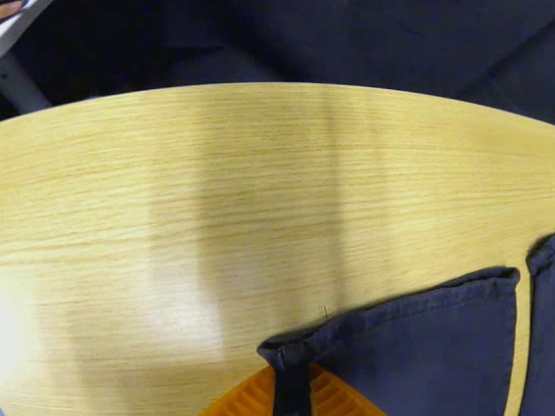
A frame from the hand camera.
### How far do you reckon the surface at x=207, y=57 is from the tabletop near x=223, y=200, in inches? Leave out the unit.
29.0

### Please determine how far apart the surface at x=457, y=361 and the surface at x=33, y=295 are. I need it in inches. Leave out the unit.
9.7

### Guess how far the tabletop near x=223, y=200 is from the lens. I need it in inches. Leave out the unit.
6.0

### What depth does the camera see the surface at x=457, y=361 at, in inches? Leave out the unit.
5.8

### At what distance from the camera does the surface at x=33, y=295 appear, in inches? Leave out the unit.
4.7

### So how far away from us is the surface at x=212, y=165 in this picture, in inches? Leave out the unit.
6.2

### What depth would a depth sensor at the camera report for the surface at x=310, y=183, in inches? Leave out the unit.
6.5

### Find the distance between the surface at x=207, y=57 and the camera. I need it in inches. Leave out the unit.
28.3

